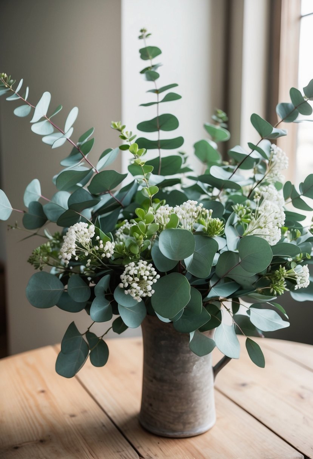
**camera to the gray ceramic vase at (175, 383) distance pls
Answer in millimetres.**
The camera is 1165 mm from the gray ceramic vase at (175, 383).

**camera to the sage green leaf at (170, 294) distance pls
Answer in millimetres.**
The camera is 1000 mm from the sage green leaf at (170, 294).

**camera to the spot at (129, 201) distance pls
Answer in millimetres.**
The camera is 1229 mm from the spot at (129, 201).

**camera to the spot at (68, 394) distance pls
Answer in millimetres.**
The camera is 1388 mm from the spot at (68, 394).

